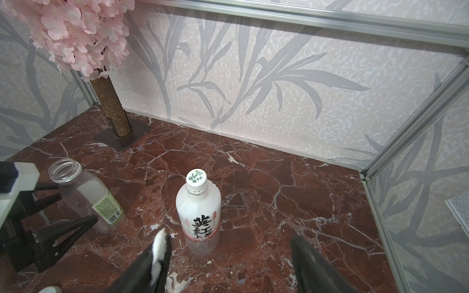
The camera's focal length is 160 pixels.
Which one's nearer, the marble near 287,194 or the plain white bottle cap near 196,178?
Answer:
the plain white bottle cap
